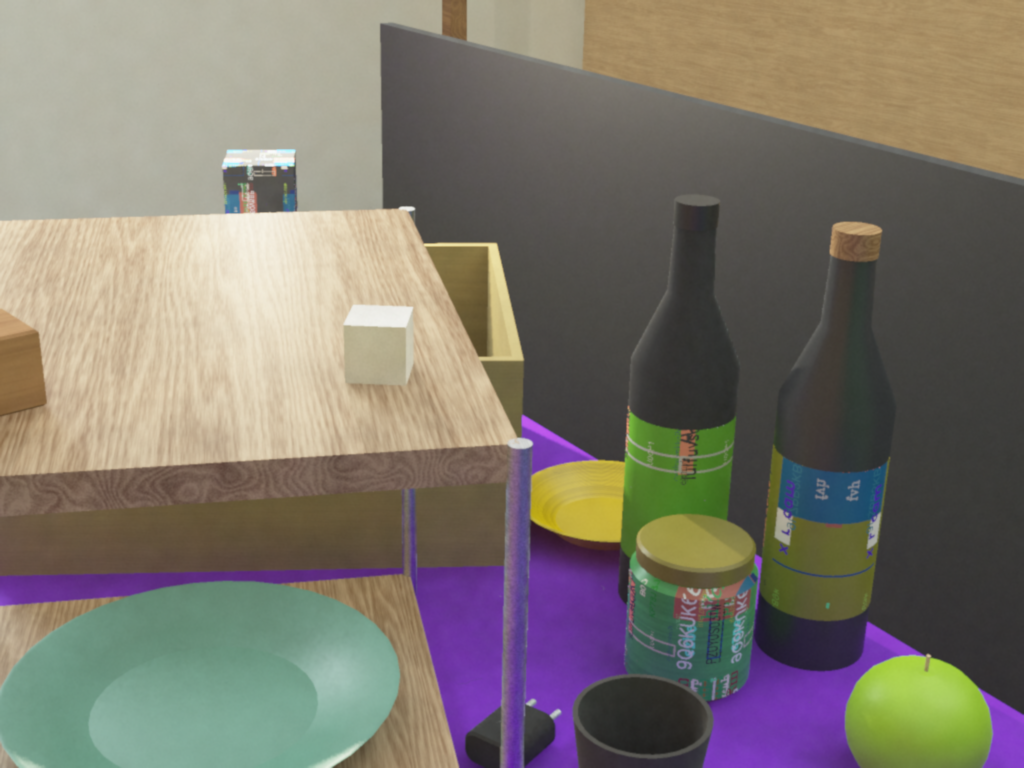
The range from the camera to the jar seen at <692, 603> is 34.2 inches.
The block seen at <378, 345> is at a depth of 24.5 inches.
The distance from the camera to the bottle seen at <681, 391> is 36.7 inches.
